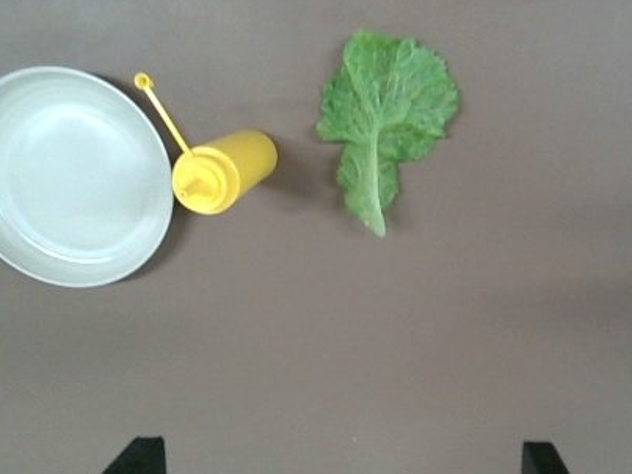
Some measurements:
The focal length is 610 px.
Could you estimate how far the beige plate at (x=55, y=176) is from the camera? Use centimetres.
59.4
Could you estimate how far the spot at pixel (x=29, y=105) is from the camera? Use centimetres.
57.5
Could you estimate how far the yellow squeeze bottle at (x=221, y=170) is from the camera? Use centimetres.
42.2
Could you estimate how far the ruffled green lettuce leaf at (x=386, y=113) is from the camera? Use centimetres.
52.0
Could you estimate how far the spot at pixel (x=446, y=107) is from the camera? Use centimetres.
52.2
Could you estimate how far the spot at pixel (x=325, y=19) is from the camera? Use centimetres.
52.8
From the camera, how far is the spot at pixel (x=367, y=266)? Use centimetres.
57.8
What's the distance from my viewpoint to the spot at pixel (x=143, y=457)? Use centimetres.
14.3
